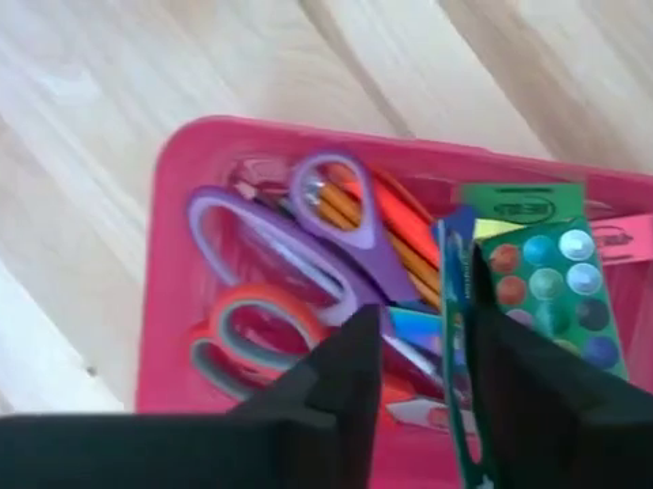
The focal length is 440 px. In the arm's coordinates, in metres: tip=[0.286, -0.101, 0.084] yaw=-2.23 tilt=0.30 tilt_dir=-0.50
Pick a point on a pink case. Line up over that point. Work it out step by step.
Pink case: at (173, 258)
Spot straight below the gripper: (422, 286)
Gap right in the picture ≈ -0.100 m
Gap up in the picture ≈ 0.012 m
Picture right, in the arm's axes = (cos(yaw), sin(yaw)) = (cos(-2.23), sin(-2.23)) = (-0.612, -0.790)
Picture up, in the arm's axes = (-sin(yaw), cos(yaw)) = (0.790, -0.612)
Move = gap right × picture right + gap up × picture up = -0.100 × (-0.612, -0.790) + 0.012 × (0.790, -0.612) = (0.071, 0.072) m
New position = tip + move = (0.286, -0.101) + (0.071, 0.072) = (0.357, -0.029) m
Distance to move = √(0.071² + 0.072²) = 0.101 m
Already lined up (within 0.02 m)? 0.101 ≥ 0.02, so no
